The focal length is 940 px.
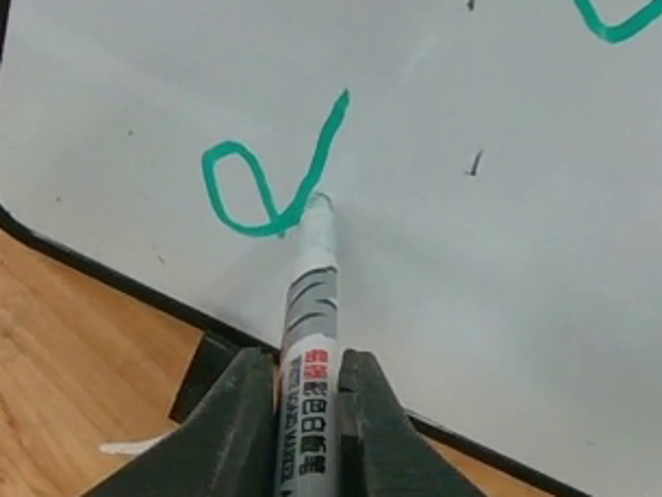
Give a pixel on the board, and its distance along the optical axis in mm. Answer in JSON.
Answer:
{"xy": [652, 237], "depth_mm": 193}

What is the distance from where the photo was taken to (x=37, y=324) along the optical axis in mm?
262

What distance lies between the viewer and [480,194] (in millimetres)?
198

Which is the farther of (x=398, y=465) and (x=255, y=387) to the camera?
(x=255, y=387)

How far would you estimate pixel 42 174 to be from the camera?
0.227m

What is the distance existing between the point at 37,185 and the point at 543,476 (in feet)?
0.498

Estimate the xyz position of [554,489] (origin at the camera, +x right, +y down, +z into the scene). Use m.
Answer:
(0.061, 0.066, 0.254)

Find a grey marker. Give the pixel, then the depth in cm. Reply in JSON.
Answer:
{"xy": [309, 367], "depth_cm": 14.1}

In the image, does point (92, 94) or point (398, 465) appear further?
point (92, 94)

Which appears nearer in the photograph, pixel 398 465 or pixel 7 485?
pixel 398 465

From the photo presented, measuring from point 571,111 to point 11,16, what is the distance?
118 millimetres

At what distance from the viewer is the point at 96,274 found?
0.808 ft

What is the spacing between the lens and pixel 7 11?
0.199m

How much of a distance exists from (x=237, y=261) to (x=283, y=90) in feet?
0.169

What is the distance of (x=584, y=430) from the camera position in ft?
0.770

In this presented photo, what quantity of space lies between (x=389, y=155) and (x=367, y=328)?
0.053 meters

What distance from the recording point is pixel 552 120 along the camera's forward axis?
0.182 m

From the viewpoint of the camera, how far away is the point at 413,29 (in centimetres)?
17.8

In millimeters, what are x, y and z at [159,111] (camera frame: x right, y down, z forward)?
(-37, -30, 206)
